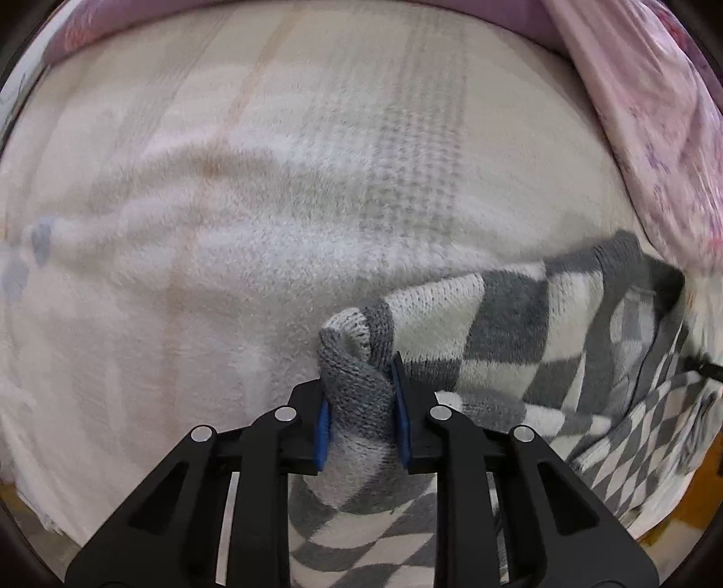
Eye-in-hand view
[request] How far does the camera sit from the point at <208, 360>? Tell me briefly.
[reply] The point at <208, 360> sits about 13.5 centimeters away.
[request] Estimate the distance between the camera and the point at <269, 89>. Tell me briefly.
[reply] The depth is 14.0 centimeters.
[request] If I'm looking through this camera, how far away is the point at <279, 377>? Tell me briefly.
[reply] Maybe 13.3 centimeters.
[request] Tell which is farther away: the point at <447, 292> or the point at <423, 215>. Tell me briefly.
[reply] The point at <423, 215> is farther.
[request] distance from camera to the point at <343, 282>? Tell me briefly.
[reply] Looks like 13.8 centimeters.
